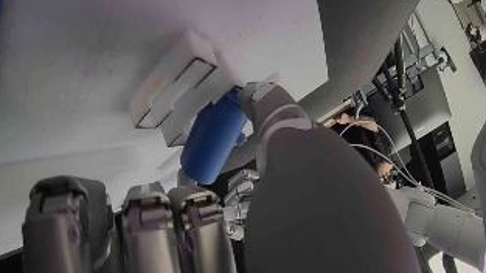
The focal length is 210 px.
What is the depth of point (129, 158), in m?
0.179
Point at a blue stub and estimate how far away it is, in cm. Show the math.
Position in the image: (216, 129)
Edges: (195, 122), (233, 146)
Size in the image = √((233 - 195)² + (146 - 122)²) = 45 px
Actual size ≈ 2.9 cm
Depth = focal length · actual size / size in the image = 210 · 2.9 / 45 = 13.5 cm
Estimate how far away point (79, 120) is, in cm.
9.5
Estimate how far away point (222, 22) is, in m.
0.099
